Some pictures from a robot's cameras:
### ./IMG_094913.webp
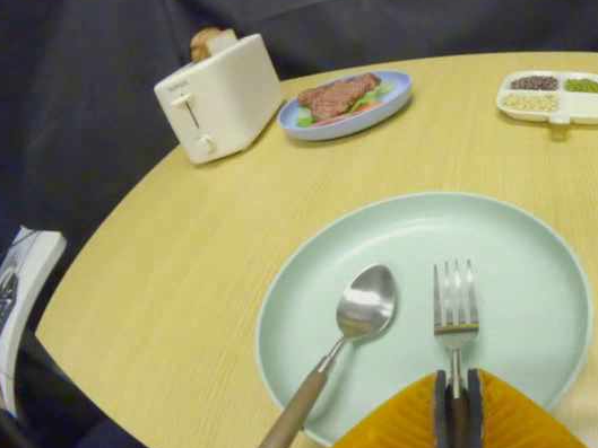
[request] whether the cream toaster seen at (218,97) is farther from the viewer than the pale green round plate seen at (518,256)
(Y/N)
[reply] Y.
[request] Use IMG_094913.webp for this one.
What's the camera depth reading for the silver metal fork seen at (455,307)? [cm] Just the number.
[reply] 18.5
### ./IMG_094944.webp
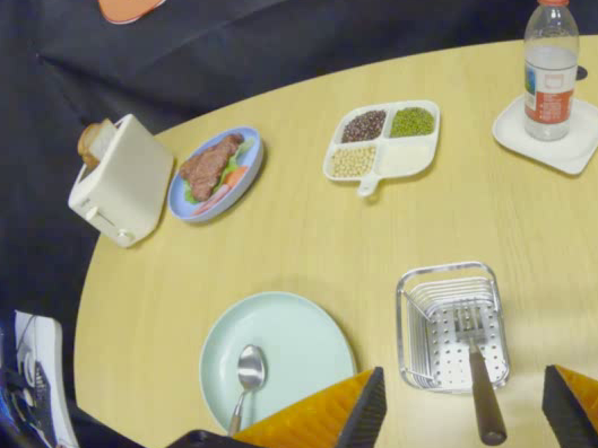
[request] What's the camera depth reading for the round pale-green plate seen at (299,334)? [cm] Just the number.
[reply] 37.4
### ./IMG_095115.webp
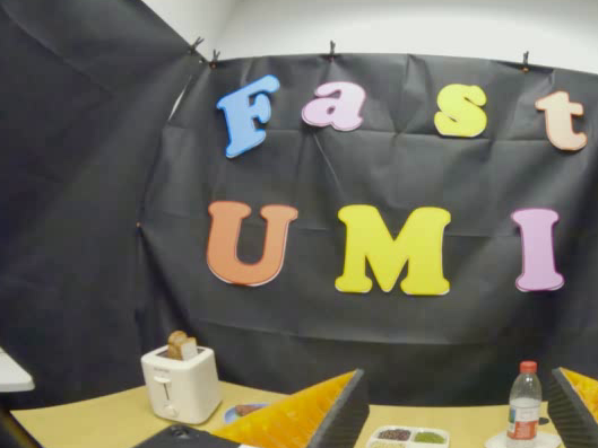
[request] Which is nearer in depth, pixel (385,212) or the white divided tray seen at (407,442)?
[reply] white divided tray seen at (407,442)
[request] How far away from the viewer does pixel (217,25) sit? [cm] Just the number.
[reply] 208.4
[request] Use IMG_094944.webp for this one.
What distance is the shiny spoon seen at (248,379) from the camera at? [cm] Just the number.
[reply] 36.9
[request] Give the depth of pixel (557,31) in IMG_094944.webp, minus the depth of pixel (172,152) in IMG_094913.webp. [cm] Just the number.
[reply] -49.5
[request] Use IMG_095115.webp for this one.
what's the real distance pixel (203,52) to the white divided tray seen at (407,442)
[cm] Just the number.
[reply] 188.2
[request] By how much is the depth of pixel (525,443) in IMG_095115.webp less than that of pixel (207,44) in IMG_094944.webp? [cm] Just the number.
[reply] 32.2
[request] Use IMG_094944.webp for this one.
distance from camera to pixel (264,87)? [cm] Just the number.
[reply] 85.7
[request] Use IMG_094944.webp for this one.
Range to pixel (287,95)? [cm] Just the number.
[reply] 70.2
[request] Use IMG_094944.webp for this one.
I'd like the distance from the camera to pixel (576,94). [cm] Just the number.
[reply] 37.1
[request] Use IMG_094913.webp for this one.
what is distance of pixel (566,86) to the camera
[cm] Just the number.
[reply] 34.3
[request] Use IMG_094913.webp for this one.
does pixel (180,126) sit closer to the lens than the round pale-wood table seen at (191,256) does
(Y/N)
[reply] N.
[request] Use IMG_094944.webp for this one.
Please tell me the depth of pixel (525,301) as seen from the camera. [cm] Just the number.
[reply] 27.7
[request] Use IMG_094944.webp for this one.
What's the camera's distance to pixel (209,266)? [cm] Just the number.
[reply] 52.3
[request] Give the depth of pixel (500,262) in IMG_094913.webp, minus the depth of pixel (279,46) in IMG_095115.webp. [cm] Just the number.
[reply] -160.2
